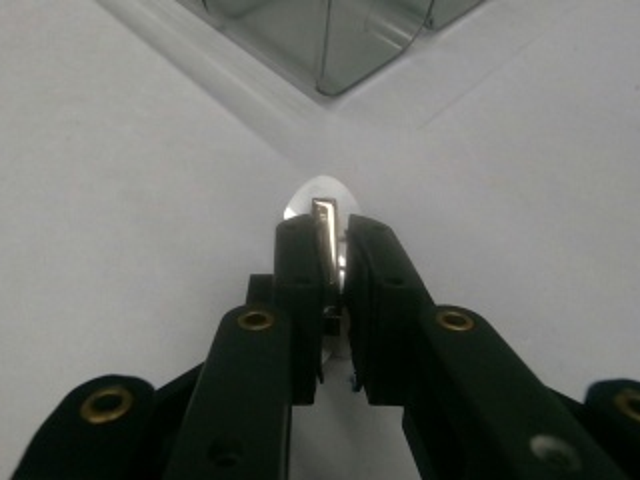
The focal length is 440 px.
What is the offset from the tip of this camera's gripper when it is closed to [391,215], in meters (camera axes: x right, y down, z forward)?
(0.019, -0.014, 0.019)

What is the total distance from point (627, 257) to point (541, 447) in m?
0.108

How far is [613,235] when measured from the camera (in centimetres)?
13.5

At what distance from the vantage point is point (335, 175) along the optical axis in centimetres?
13.8

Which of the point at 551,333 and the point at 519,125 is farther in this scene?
the point at 519,125

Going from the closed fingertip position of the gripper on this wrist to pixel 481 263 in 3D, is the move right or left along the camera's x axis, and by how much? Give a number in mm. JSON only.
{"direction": "right", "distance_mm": 43}

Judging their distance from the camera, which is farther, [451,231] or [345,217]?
[451,231]

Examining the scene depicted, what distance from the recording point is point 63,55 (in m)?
0.158

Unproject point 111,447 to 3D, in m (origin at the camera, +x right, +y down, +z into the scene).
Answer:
(-0.024, 0.024, 0.049)

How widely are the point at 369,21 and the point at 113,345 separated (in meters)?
0.155

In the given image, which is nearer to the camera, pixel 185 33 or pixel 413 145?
pixel 413 145

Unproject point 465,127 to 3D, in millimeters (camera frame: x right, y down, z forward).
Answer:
(50, -39, 154)

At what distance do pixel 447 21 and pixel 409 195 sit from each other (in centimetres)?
9.1

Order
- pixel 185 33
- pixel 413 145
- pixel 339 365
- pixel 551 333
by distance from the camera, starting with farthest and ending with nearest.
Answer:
1. pixel 185 33
2. pixel 413 145
3. pixel 551 333
4. pixel 339 365

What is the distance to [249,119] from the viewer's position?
14.8 cm

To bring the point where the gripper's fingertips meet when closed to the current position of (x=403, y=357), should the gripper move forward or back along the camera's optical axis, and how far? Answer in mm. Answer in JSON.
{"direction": "back", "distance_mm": 37}

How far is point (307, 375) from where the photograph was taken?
76mm

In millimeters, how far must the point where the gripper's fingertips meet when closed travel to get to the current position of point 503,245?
54

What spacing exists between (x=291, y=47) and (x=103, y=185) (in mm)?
88

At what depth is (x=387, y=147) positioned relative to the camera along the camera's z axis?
14.6cm

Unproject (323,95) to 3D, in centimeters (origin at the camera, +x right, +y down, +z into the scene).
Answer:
(0.1, -5.1, 15.2)

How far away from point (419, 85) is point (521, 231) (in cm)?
6.7

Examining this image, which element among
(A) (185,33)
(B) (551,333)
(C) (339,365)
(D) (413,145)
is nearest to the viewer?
(C) (339,365)

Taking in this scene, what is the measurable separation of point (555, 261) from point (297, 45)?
119 mm

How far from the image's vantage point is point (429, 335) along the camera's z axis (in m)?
0.067

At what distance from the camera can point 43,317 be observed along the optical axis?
0.106 metres

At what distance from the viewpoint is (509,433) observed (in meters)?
0.049
